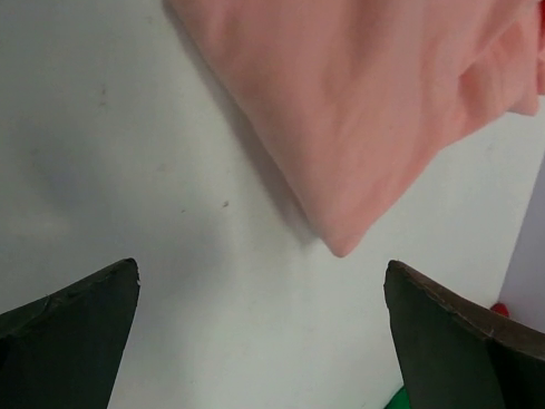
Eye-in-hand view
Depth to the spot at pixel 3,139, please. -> 13.5 cm
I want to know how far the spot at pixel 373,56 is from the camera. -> 18.2 cm
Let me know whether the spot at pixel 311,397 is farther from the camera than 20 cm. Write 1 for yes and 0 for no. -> 1
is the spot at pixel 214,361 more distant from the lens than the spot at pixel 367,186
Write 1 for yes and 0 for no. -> 1
